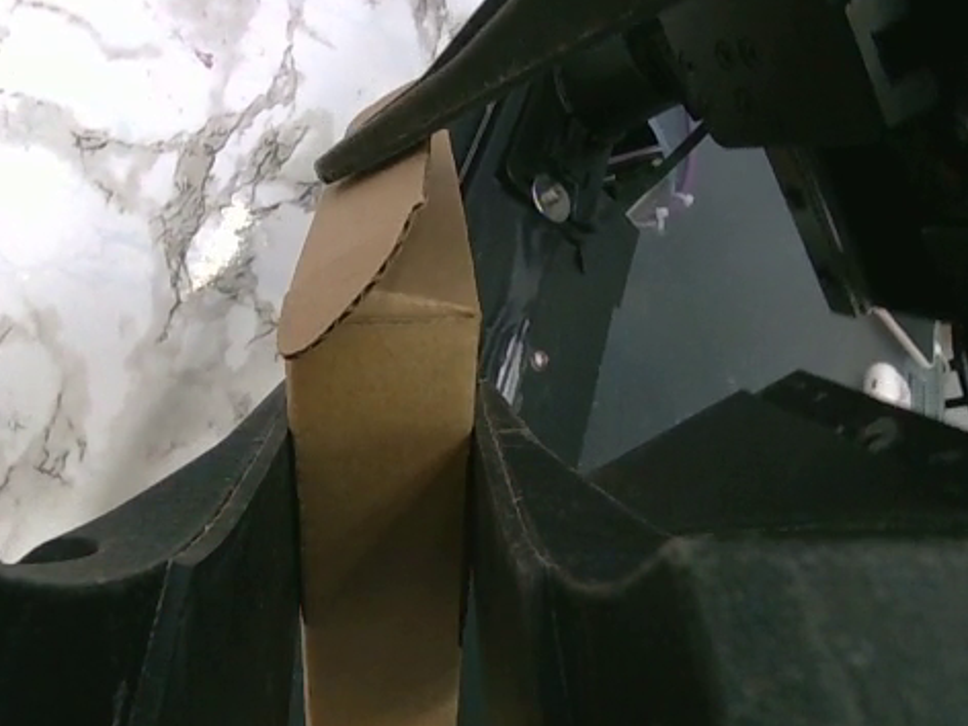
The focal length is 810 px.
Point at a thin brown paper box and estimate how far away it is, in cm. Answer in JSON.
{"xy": [380, 314], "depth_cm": 10.8}
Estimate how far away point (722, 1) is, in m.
0.145
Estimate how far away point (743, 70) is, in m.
0.151
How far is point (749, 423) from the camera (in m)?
0.168
